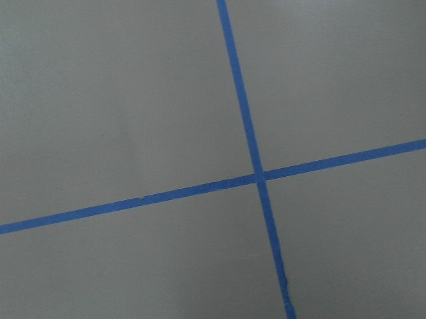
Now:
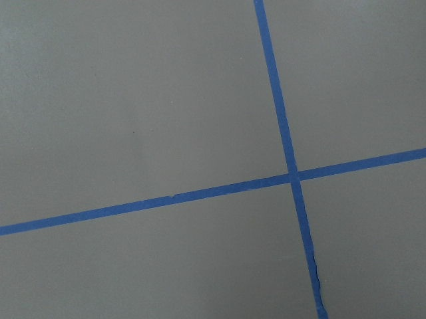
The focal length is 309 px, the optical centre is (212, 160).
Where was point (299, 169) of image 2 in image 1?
[264, 170]
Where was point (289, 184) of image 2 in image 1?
[255, 184]
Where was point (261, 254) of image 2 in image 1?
[229, 253]
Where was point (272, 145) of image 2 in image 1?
[238, 147]
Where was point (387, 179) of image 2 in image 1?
[349, 177]
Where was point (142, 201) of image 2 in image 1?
[112, 204]
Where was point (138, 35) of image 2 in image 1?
[106, 41]
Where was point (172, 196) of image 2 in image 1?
[141, 198]
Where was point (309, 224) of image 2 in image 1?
[275, 223]
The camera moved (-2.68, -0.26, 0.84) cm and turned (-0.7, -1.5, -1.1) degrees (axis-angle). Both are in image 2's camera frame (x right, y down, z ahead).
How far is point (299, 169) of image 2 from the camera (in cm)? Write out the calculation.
Same point in image 1: (264, 170)
Lens distortion: small
Corrected for the turn = (264, 170) rotated by (0.7, 1.5, 1.1) degrees = (272, 167)
Disparity in x = 272 − 299 = -27 px
Pixels from centre = 272 − 212 = 60 px
Depth = (focal length × move right − pixels from centre × move ahead) / disparity = (309 × (-2.68) − 60 × 0.84) / (-27) = (-828.12 − 50.4) / (-27) = -878.52 / (-27) = 32.5 cm
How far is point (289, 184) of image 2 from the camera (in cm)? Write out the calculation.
Same point in image 1: (255, 184)
Lens distortion: small
Corrected for the turn = (255, 184) rotated by (0.7, 1.5, 1.1) degrees = (263, 181)
Disparity in x = 263 − 289 = -26 px
Pixels from centre = 263 − 212 = 51 px
Depth = (focal length × move right − pixels from centre × move ahead) / disparity = (309 × (-2.68) − 51 × 0.84) / (-26) = (-828.12 − 42.84) / (-26) = -870.96 / (-26) = 33.5 cm
